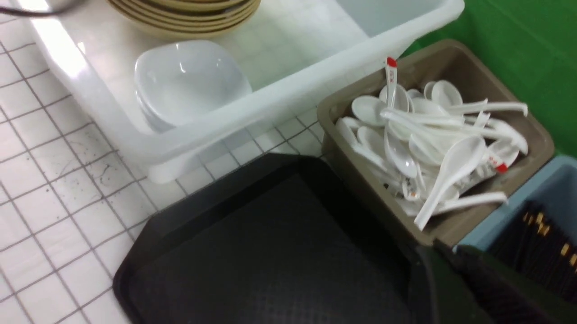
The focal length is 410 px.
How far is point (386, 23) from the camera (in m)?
0.682
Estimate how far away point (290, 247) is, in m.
0.502
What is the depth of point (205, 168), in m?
0.527
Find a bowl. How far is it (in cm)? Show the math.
Location: (191, 79)
Opposite edges: (139, 98), (233, 59)
Size in the image = sqrt((233 - 139)**2 + (98 - 59)**2) = 102 px
True size ~ 12.3 cm
Depth = focal length * true size / size in the image = 410 * 12.3 / 102 = 49.4 cm
